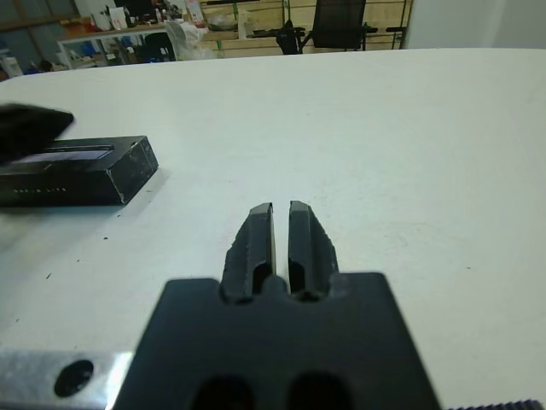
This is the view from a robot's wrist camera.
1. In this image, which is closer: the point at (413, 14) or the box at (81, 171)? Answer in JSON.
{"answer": "box at (81, 171)"}
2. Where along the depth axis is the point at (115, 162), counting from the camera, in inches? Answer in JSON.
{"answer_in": 6.5}
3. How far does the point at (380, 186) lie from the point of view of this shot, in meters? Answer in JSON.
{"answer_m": 0.171}
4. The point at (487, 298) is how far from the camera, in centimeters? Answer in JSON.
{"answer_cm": 10.4}
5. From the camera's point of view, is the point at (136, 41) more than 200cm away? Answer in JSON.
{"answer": true}
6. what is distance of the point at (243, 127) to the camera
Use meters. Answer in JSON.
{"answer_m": 0.267}
